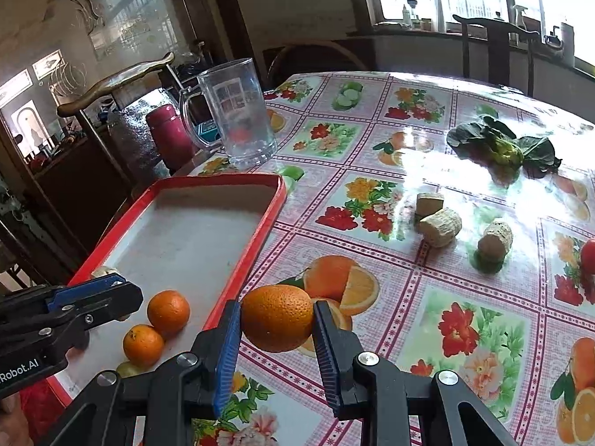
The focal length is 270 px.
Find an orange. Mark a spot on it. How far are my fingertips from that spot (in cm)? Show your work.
Where the fingertips would meet: at (277, 312), depth: about 12.9 cm
Orange: at (276, 313), depth: about 11.0 cm
Forward = object depth - fingertip depth = 11.0 - 12.9 = -1.9 cm
Right of the fingertips: about -0.1 cm
Down from the fingertips: about -0.5 cm
Distance = sqrt(forward^2 + right^2 + down^2) = sqrt((-1.9)^2 + (-0.1)^2 + (-0.5)^2) = 2.0 cm
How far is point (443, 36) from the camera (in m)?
0.921
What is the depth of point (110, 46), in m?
1.046
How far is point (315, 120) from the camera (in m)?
0.430
